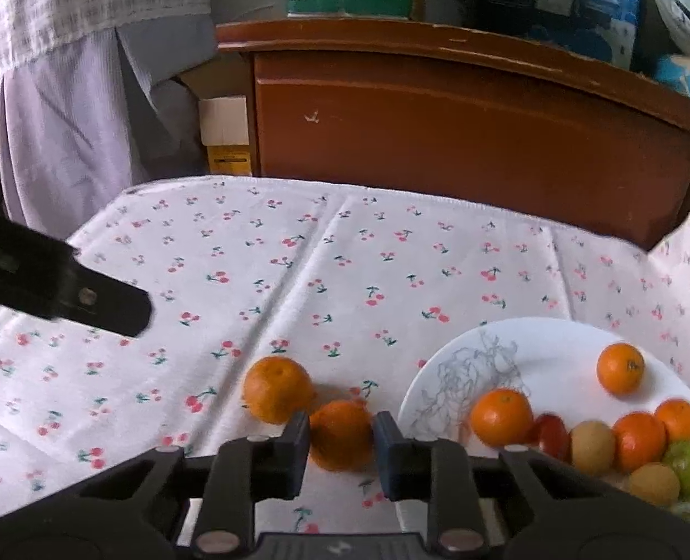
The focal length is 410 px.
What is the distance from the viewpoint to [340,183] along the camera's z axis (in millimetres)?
408

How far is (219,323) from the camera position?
25.2 cm

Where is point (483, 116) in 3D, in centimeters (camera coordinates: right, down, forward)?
(12.0, -14.5, 32.7)

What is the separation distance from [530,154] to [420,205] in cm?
11.4

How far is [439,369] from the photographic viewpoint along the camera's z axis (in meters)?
0.208

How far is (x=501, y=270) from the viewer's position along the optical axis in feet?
0.994

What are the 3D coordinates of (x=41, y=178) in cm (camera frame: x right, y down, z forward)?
(-46.8, -17.2, 50.6)

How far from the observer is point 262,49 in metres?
0.333

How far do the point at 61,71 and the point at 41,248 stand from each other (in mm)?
555

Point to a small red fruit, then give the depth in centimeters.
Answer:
[551, 434], 16.5 centimeters

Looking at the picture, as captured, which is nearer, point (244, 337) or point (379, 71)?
point (244, 337)

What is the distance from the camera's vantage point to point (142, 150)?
20.88 inches

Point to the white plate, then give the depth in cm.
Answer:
[556,339], 23.1 cm

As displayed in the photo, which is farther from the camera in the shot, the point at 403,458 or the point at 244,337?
the point at 244,337

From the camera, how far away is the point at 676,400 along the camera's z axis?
170 mm

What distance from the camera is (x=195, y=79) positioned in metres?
0.553

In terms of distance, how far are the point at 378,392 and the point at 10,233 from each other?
0.185m

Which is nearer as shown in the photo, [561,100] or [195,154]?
[561,100]

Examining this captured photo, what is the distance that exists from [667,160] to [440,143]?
0.727 ft
